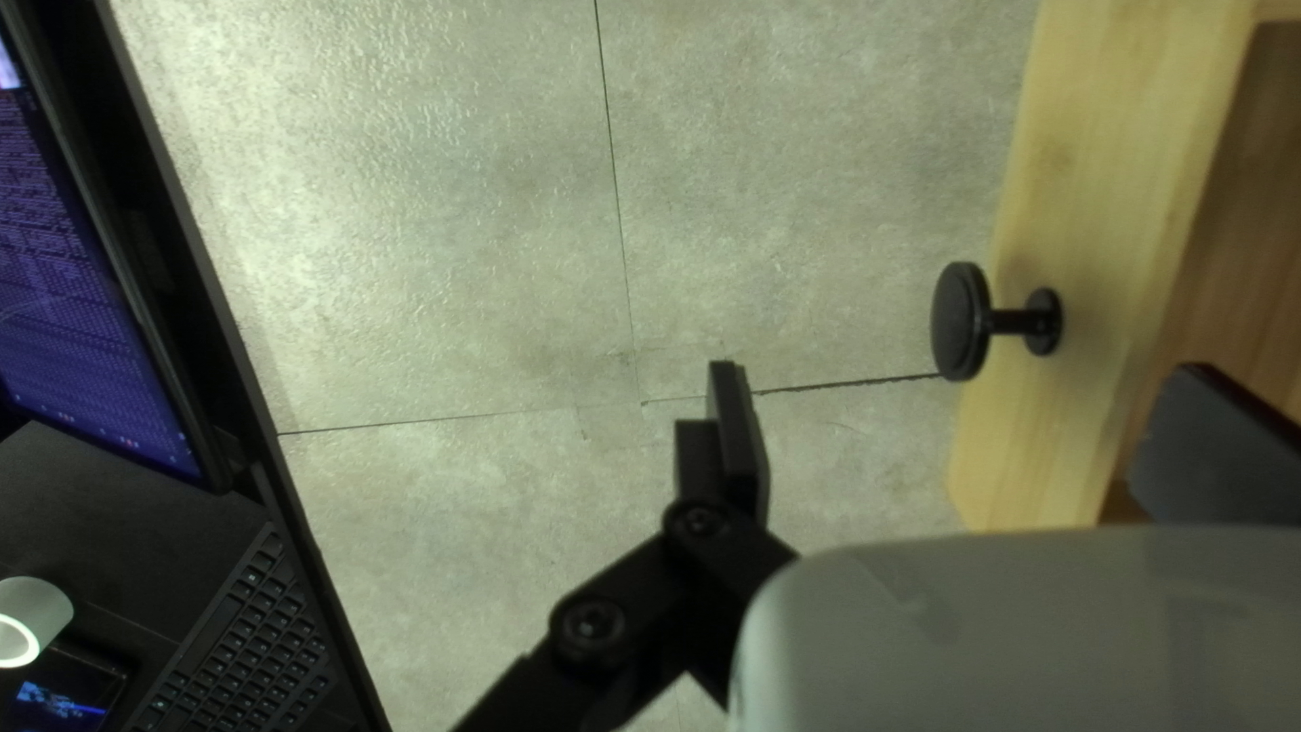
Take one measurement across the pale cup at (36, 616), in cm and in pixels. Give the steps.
Physical size ~ 6.3 cm
Edge pixels: (36, 578), (36, 657)
Apparent size = 657 - 578 = 79 px
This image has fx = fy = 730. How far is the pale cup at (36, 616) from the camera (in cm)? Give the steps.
Distance from the camera = focal length * physical size / apparent size = 730 * 6.3 / 79 = 58.2 cm
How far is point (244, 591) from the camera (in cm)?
59.7
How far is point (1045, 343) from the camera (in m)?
0.183
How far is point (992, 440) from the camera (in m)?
0.221
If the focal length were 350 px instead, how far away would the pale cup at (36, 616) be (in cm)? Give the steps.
Distance from the camera = focal length * physical size / apparent size = 350 * 6.3 / 79 = 27.9 cm
